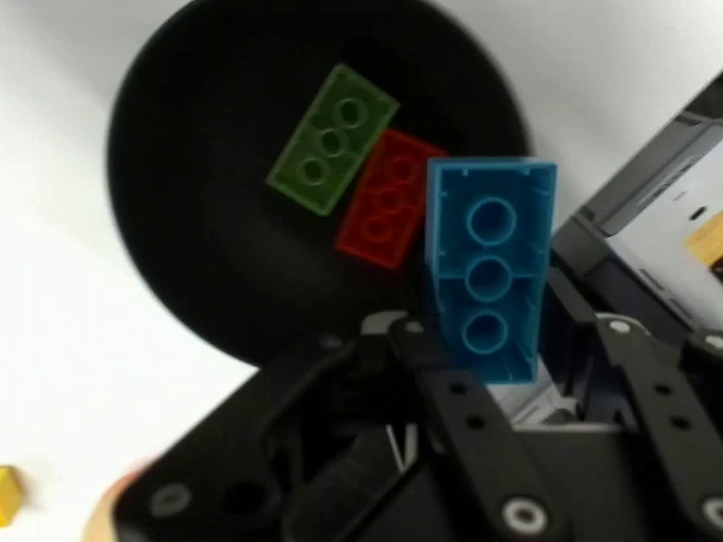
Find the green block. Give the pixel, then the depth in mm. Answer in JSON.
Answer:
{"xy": [333, 141], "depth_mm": 257}

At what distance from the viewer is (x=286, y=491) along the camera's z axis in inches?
3.74

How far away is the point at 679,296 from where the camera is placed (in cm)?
82.2

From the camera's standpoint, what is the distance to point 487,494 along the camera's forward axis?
70mm

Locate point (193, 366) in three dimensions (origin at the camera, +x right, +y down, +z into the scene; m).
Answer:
(-0.099, 0.057, 0.332)

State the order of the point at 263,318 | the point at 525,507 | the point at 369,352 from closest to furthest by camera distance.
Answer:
the point at 525,507 → the point at 369,352 → the point at 263,318

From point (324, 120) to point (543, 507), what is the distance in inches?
8.43

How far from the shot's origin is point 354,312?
0.28m

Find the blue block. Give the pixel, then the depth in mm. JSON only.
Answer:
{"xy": [488, 251], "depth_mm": 154}

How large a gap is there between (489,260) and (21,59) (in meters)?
0.24

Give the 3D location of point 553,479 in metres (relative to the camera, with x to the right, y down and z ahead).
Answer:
(0.029, 0.031, 0.082)

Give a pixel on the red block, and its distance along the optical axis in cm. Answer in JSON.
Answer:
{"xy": [389, 199], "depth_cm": 25.4}

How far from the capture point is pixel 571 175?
0.964 feet

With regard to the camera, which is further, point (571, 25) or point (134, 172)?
point (571, 25)

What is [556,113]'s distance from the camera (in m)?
0.28

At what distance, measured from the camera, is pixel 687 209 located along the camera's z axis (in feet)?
2.52

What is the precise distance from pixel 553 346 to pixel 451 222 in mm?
46

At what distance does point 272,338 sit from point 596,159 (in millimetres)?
193

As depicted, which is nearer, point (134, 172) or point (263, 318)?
point (134, 172)

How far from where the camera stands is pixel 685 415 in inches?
3.46
